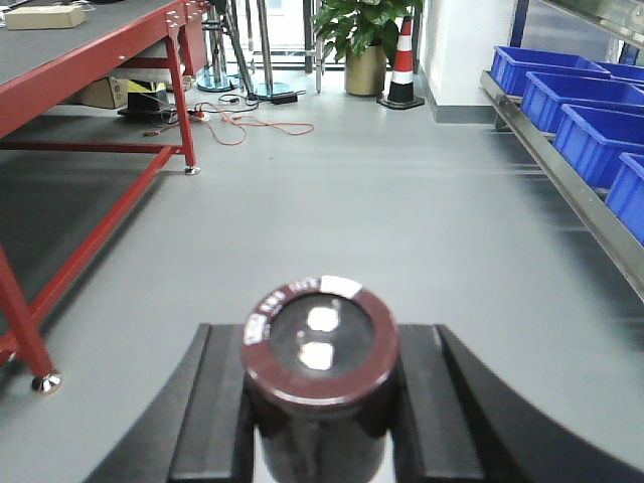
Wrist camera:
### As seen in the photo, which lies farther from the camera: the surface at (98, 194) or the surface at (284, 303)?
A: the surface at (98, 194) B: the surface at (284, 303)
A

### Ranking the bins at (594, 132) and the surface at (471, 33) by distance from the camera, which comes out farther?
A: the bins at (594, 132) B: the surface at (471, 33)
B

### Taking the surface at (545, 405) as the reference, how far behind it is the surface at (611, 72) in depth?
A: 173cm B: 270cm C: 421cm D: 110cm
D

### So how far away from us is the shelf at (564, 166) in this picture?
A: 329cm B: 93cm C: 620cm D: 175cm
D

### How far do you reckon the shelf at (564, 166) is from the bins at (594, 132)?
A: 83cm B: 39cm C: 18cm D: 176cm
C

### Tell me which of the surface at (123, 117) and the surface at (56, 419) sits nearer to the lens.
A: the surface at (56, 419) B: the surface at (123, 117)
A

